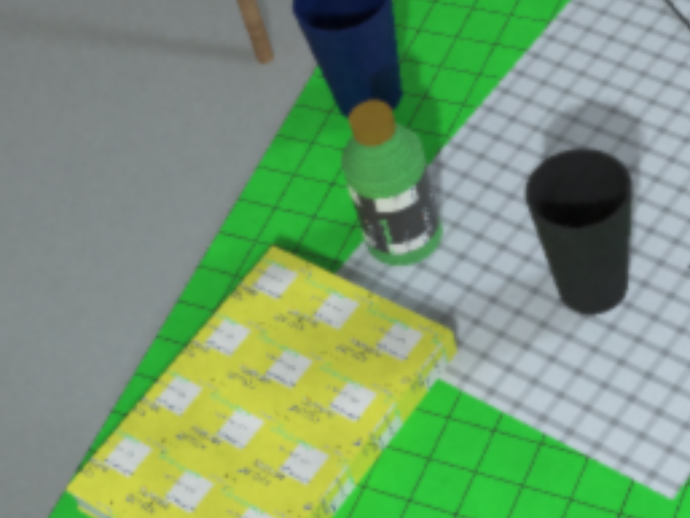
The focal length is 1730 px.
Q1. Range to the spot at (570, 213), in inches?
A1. 46.8

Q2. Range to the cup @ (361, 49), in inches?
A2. 50.4

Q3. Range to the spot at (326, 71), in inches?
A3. 51.7

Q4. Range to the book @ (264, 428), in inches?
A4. 45.9

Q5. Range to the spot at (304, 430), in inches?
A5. 45.6

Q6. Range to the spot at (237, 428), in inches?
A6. 46.0

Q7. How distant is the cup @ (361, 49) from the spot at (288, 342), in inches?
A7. 9.1

